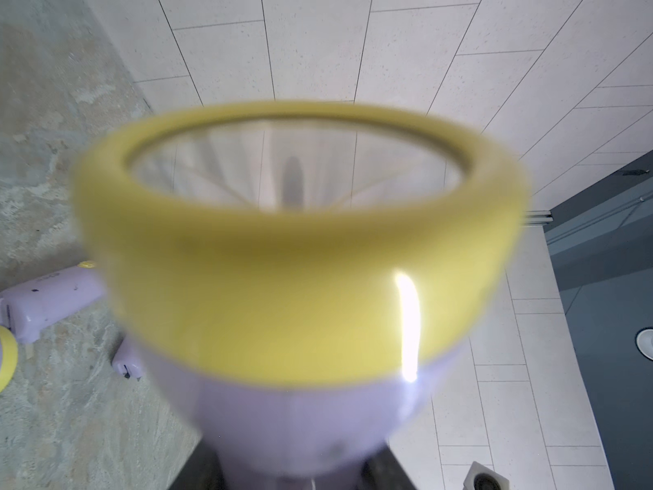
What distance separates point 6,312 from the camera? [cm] 16.4 cm
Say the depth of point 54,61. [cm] 23.2 cm
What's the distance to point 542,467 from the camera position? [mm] 700 mm
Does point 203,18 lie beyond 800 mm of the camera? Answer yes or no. no
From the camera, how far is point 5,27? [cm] 19.1 cm
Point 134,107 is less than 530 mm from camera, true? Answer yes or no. yes
